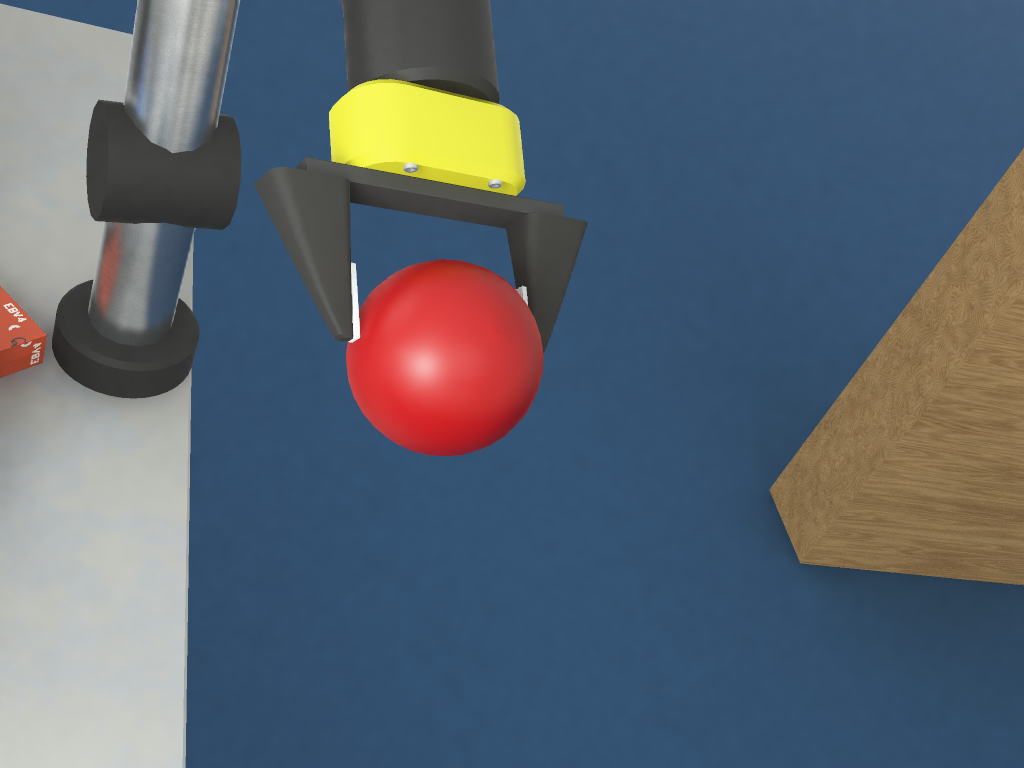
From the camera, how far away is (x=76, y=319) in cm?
83.7

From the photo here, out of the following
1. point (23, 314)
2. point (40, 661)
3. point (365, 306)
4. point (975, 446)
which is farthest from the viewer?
point (975, 446)

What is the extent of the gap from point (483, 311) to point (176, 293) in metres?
0.500

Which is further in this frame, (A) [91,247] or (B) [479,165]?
(A) [91,247]

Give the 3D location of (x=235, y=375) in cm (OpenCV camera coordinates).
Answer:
(-45.0, -1.4, 196.9)

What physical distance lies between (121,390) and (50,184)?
246 millimetres

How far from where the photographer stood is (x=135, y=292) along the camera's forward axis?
806mm

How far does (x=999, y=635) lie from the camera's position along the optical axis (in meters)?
2.193

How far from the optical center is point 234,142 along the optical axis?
0.763 metres

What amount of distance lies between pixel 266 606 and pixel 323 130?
4.133 feet

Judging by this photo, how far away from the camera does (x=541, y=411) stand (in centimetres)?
218.3

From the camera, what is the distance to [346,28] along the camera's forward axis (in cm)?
43.2

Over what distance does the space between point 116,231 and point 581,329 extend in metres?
1.676

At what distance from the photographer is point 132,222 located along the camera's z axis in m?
0.767

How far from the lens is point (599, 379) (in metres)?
2.313

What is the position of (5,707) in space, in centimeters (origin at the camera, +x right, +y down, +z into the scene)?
(-27.5, 17.6, 65.8)

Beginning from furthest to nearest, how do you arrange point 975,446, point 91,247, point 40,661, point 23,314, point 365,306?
point 975,446
point 91,247
point 23,314
point 40,661
point 365,306

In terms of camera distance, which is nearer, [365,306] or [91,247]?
[365,306]

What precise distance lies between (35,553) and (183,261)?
0.212m

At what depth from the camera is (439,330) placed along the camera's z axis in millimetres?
379

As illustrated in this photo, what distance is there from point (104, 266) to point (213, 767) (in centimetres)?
86.8

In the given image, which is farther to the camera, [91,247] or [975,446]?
[975,446]

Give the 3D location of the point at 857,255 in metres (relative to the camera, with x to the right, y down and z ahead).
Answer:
(0.879, -0.327, 3.077)
